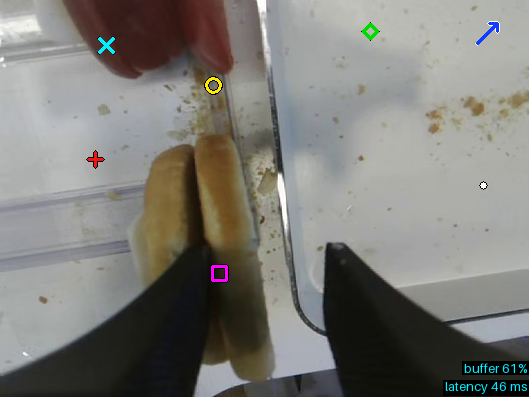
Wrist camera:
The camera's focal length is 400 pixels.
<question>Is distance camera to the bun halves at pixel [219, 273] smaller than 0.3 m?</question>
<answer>yes</answer>
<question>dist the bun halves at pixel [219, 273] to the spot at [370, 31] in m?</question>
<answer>0.139 m</answer>
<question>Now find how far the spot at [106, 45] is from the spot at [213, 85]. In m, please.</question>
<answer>0.063 m</answer>
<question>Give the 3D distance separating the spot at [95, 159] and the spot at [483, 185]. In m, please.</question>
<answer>0.203 m</answer>
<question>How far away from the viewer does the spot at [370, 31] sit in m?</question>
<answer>0.193 m</answer>
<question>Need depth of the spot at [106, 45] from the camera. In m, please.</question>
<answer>0.142 m</answer>
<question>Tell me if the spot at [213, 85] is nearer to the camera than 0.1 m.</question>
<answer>no</answer>
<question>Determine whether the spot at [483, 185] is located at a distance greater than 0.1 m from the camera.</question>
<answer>yes</answer>
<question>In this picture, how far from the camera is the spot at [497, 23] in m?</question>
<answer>0.196 m</answer>
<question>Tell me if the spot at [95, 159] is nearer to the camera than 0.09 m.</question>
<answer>no</answer>
